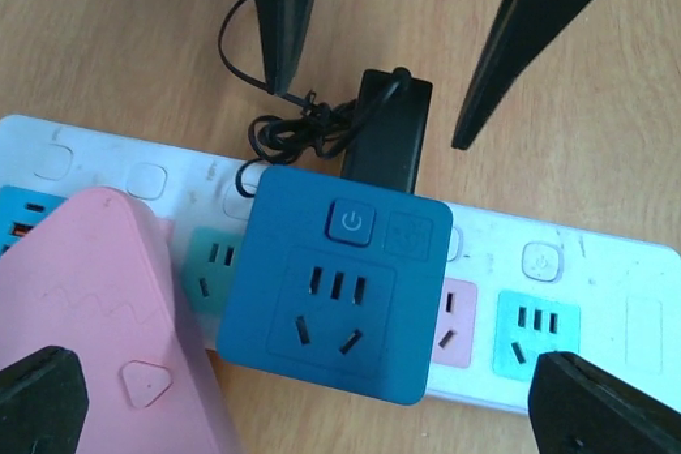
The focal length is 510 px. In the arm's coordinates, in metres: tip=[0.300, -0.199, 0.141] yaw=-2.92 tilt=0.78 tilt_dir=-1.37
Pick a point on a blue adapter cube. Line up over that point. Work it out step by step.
Blue adapter cube: at (333, 305)
Where the gripper would land: (305, 377)
Gap right in the picture ≈ 0.007 m
Gap up in the picture ≈ 0.019 m
Picture right, in the arm's axes = (cos(yaw), sin(yaw)) = (cos(-2.92), sin(-2.92)) = (-0.976, -0.220)
Picture up, in the arm's axes = (-sin(yaw), cos(yaw)) = (0.220, -0.976)
Move = gap right * picture right + gap up * picture up = 0.007 * (-0.976, -0.220) + 0.019 * (0.220, -0.976) = (-0.003, -0.020) m
New position = tip + move = (0.300, -0.199) + (-0.003, -0.020) = (0.297, -0.219) m
Distance to move = sqrt((-0.003)^2 + (-0.020)^2) = 0.02022 m
Lined up to begin with (within 0.02 m)? 0.02022 >= 0.02, so no
